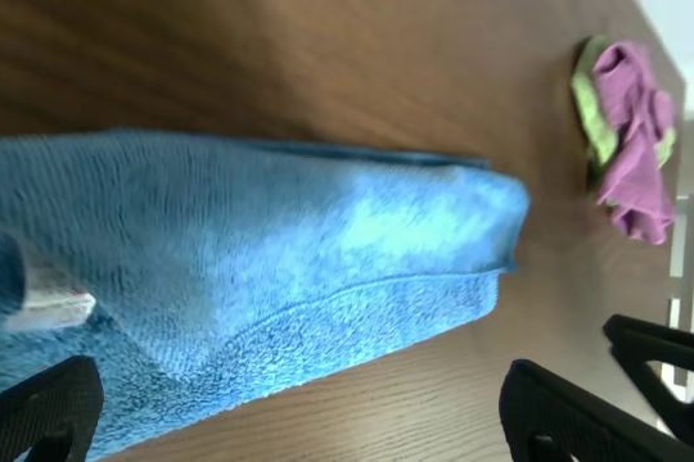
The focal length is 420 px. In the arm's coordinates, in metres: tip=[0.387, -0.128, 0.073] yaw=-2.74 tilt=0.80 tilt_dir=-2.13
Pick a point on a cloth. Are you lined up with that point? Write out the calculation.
Cloth: at (274, 258)
Spot straight below the gripper: (183, 328)
Error right in the image ≈ 0.040 m
Error up in the image ≈ 0.020 m
Image right, in the arm's axes = (cos(yaw), sin(yaw)) = (cos(-2.74), sin(-2.74)) = (-0.920, -0.391)
Image up, in the arm's axes = (-sin(yaw), cos(yaw)) = (0.391, -0.920)
Move = error right × image right + error up × image up = 0.040 × (-0.920, -0.391) + 0.020 × (0.391, -0.920) = (-0.029, -0.034) m
New position = tip + move = (0.387, -0.128) + (-0.029, -0.034) = (0.358, -0.162) m
Length of the move = √((-0.029)² + (-0.034)²) = 0.045 m
Lined up (within 0.02 m)? 0.045 ≥ 0.02, so no
